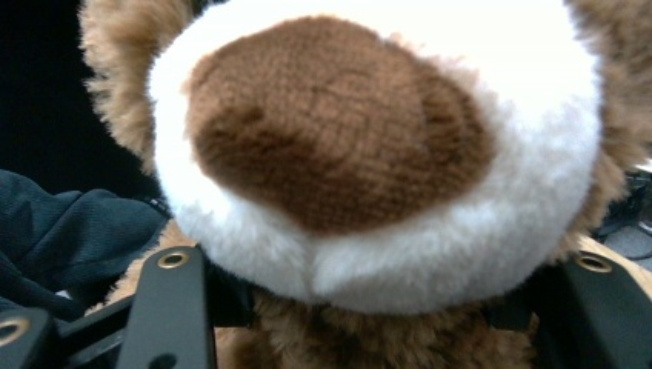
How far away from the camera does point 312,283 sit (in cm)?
6.1

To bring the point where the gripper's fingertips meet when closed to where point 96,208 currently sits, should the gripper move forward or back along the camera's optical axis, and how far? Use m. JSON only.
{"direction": "forward", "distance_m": 0.311}

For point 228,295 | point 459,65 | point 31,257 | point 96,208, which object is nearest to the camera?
point 459,65

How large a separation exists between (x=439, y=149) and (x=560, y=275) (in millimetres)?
41

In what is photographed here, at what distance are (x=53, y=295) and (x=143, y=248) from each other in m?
0.100

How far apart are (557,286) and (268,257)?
0.189ft

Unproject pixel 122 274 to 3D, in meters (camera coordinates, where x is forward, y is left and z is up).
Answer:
(0.418, 0.256, -0.114)

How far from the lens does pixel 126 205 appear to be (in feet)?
1.455

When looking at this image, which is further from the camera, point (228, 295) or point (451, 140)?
point (228, 295)

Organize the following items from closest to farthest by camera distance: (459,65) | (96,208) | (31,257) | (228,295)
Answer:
1. (459,65)
2. (228,295)
3. (31,257)
4. (96,208)

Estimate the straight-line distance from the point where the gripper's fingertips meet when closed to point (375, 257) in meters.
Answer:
0.056

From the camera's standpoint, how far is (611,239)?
60.77 inches

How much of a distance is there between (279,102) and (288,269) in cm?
3.0

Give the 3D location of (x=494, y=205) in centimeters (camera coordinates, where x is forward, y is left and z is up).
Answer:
(5.4, -2.7, -0.3)

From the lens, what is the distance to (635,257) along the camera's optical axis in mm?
1425

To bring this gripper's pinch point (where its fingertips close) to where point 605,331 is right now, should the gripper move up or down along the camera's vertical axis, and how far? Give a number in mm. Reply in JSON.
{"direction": "down", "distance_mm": 17}

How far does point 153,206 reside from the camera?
45.3cm

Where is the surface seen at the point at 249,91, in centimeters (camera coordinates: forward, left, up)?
(5.2, 1.2, 1.4)

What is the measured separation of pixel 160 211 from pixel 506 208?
0.472 meters

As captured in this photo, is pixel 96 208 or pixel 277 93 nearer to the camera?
pixel 277 93

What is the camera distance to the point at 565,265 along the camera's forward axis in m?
0.067

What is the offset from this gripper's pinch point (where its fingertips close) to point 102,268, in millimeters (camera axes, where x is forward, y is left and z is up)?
(297, 284, -97)

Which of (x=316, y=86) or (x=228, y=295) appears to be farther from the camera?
(x=228, y=295)

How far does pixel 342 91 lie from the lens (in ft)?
0.167

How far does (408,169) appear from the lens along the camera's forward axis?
5.1 centimetres

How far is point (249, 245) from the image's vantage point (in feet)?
0.197
